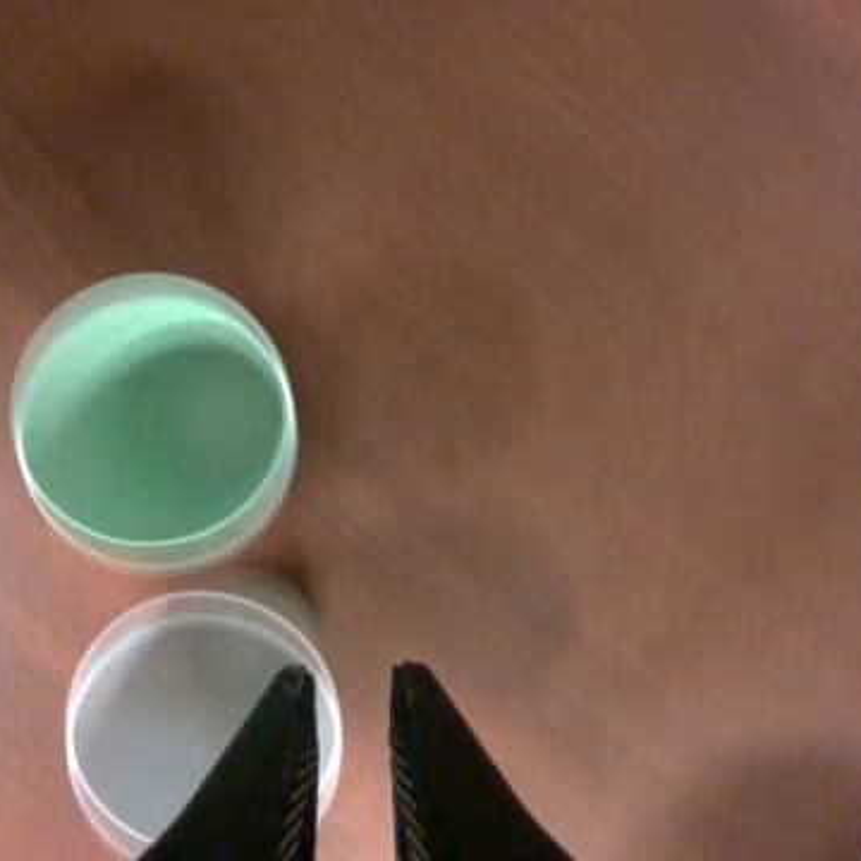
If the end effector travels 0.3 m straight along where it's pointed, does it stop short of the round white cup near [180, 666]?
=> no
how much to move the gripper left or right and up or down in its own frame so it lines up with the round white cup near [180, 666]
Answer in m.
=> left: 0.052, down: 0.089
